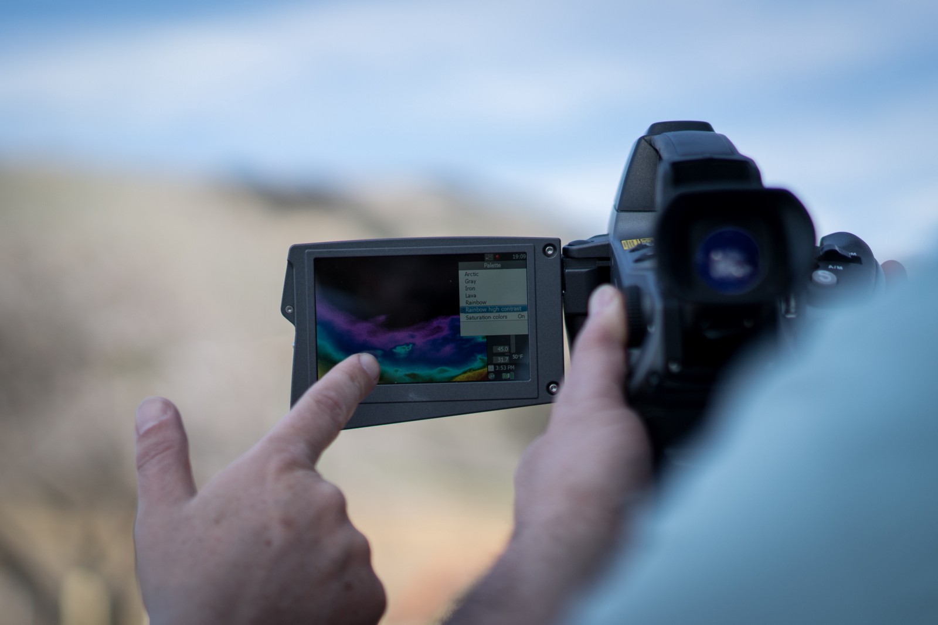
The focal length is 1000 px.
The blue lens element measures 3 cm across.
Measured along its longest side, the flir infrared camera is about 32 cm.
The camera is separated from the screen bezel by 57 cm.
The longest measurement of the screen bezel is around 16 cm.
